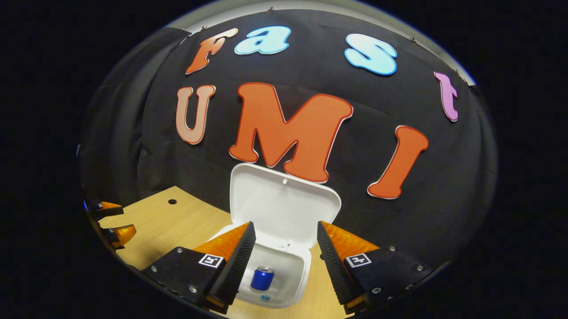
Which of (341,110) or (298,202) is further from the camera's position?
(341,110)

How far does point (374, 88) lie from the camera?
0.29 m

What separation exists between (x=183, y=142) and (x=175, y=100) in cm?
24.8

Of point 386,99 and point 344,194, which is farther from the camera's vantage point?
point 344,194

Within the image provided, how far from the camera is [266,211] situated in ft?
0.78

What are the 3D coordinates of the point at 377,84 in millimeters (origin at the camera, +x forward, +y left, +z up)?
(285, -269, 259)

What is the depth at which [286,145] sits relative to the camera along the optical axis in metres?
0.42

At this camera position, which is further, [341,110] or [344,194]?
[344,194]

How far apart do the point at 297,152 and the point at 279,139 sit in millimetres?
68

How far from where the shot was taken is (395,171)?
361 mm

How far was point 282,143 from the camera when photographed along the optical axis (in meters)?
0.42

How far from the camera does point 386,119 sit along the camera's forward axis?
1.037 feet

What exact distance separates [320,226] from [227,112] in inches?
18.40

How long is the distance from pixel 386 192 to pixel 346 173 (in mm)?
180

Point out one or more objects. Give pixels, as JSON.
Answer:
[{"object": "blue pop can", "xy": [262, 278]}]

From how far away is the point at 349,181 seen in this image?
419 millimetres

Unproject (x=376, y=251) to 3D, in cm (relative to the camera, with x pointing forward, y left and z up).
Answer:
(6.3, -6.2, -6.8)

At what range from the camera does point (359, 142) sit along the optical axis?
1.200 ft
